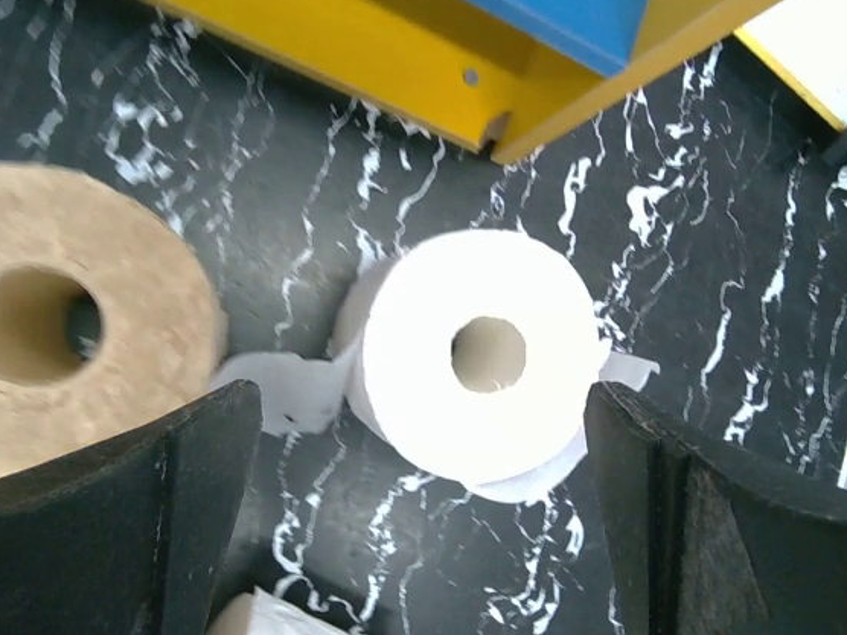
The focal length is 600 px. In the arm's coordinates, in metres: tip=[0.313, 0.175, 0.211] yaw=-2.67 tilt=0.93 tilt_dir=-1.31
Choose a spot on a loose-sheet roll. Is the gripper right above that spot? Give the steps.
Loose-sheet roll: pixel (469, 352)
Spot straight below the gripper: (364, 371)
Offset right in the image ≈ 0.053 m
Offset up in the image ≈ 0.007 m
Image right, in the arm's axes = (cos(yaw), sin(yaw)) = (cos(-2.67), sin(-2.67)) = (-0.891, -0.454)
Image up, in the arm's axes = (-sin(yaw), cos(yaw)) = (0.454, -0.891)
Move = offset right · image right + offset up · image up = 0.053 · (-0.891, -0.454) + 0.007 · (0.454, -0.891) = (-0.044, -0.030) m
Goal = tip + move = (0.313, 0.175) + (-0.044, -0.030) = (0.269, 0.145) m
Length of the move = √((-0.044)² + (-0.030)²) = 0.053 m
Lined up (within 0.02 m)? 0.053 ≥ 0.02, so no
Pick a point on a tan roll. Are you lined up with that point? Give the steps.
Tan roll: pixel (52, 238)
Spot straight below the gripper: (364, 371)
Offset right in the image ≈ -0.108 m
Offset up in the image ≈ 0.046 m
Image right, in the arm's axes = (cos(yaw), sin(yaw)) = (cos(-2.67), sin(-2.67)) = (-0.891, -0.454)
Image up, in the arm's axes = (-sin(yaw), cos(yaw)) = (0.454, -0.891)
Move = offset right · image right + offset up · image up = -0.108 · (-0.891, -0.454) + 0.046 · (0.454, -0.891) = (0.117, 0.008) m
Goal = tip + move = (0.313, 0.175) + (0.117, 0.008) = (0.430, 0.183) m
Length of the move = √(0.117² + 0.008²) = 0.117 m
Lined up (within 0.02 m)? 0.117 ≥ 0.02, so no
